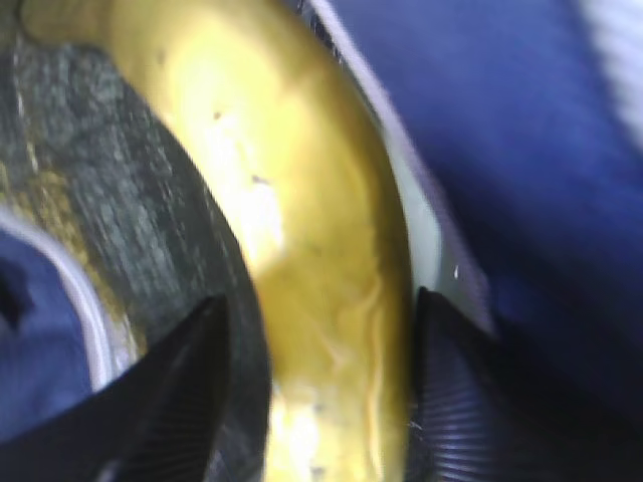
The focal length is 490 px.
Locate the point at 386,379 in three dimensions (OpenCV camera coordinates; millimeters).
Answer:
(13, 33, 104)

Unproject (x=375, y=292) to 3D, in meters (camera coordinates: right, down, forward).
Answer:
(0.011, 0.015, 0.102)

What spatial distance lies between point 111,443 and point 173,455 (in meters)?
0.019

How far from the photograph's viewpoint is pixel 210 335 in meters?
0.100

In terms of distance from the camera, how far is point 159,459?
72mm

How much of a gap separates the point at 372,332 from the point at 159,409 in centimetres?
4.5

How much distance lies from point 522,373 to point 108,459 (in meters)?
0.063

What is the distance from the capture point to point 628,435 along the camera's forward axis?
6.4 cm

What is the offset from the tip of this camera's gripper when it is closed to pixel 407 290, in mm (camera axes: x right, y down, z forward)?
(19, -11, -14)

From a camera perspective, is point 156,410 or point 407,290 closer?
point 156,410

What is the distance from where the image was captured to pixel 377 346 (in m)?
0.103

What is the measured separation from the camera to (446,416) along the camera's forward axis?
9.4 centimetres

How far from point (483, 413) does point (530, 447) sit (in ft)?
0.043

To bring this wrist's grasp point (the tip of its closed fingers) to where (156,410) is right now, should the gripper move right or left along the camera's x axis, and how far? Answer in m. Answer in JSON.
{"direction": "left", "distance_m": 0.023}

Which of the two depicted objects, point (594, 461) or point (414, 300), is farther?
point (414, 300)

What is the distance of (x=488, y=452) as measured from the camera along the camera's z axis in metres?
0.072

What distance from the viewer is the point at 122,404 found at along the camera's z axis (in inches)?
2.91

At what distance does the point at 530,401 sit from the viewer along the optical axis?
74 millimetres

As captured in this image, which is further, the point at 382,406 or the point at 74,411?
the point at 382,406

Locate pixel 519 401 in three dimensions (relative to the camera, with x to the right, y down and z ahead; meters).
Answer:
(0.029, 0.026, 0.074)

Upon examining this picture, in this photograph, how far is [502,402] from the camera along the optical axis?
7.3 centimetres

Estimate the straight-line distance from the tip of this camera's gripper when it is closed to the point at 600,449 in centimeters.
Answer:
7.0
